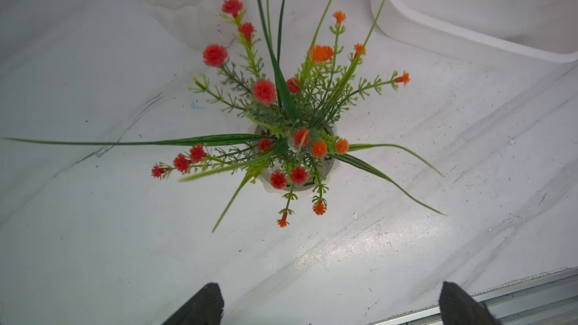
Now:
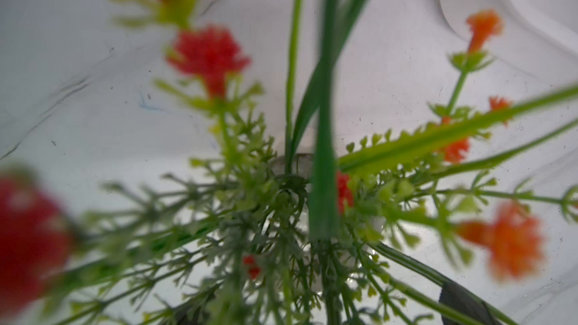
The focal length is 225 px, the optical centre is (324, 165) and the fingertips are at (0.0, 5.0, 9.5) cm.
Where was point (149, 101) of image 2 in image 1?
[197, 104]
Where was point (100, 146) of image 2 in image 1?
[167, 134]
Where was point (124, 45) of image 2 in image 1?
[182, 71]
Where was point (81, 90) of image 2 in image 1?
[157, 101]
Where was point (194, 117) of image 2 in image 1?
[224, 110]
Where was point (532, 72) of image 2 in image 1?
[451, 55]
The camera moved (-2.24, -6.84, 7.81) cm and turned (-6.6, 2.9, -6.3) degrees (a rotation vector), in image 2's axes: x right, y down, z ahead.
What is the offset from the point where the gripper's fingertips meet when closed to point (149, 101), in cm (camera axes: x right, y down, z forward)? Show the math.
Same point in image 1: (197, 104)
Lens distortion: small
Corrected for the turn = (197, 104) rotated by (6.6, -2.9, 6.3) degrees = (185, 57)
Parallax in y = 57 - 101 = -44 px
Pixels from centre = 57 - 165 = -108 px
Depth = (focal length × move down - pixels from centre × move ahead) / parallax = (225 × (-6.84) - (-108) × 7.81) / (-44) = (-1539 - (-843.48)) / (-44) = -695.52 / (-44) = 15.8 cm
Right of the camera ≈ -12.4 cm
Down from the camera ≈ -4.2 cm
From the fingertips = (right, down, depth) - fingertips = (-12.4, -4.2, 15.8) - (0.0, 5.0, 9.5) = (-12.4, -9.2, 6.3) cm
Would the fingertips close on that exact spot? no
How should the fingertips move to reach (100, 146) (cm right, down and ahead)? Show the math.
Same point in image 1: (167, 134)
Lens distortion: small
Corrected for the turn = (167, 134) rotated by (6.6, -2.9, 6.3) degrees = (151, 86)
Parallax in y = 86 - 146 = -60 px
Pixels from centre = 86 - 165 = -79 px
Depth = (focal length × move down - pixels from centre × move ahead) / parallax = (225 × (-6.84) - (-79) × 7.81) / (-60) = (-1539 - (-616.99)) / (-60) = -922.01 / (-60) = 15.4 cm
Right of the camera = (x - centre x) × depth / focal length = (100 - 324) × 15.4 / 225 = -15.3 cm
Down from the camera = (y - centre y) × depth / focal length = (146 - 165) × 15.4 / 225 = -1.3 cm
From the fingertips = (right, down, depth) - fingertips = (-15.3, -1.3, 15.4) - (0.0, 5.0, 9.5) = (-15.3, -6.3, 5.9) cm
Would the fingertips close on that exact spot? no
